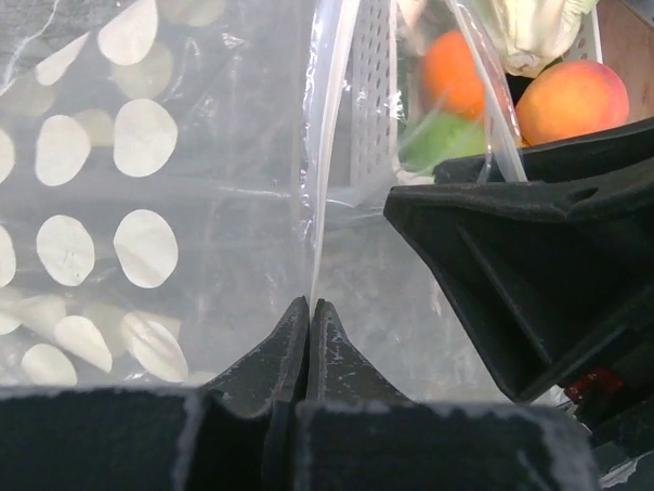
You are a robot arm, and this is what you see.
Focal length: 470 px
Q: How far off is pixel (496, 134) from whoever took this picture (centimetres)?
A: 15.1 centimetres
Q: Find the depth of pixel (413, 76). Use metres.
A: 0.380 metres
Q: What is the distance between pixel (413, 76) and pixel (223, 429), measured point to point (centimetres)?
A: 38.1 centimetres
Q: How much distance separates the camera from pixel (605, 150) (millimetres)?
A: 130 millimetres
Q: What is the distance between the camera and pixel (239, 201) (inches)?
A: 13.1 inches
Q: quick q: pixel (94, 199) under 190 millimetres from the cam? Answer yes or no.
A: No
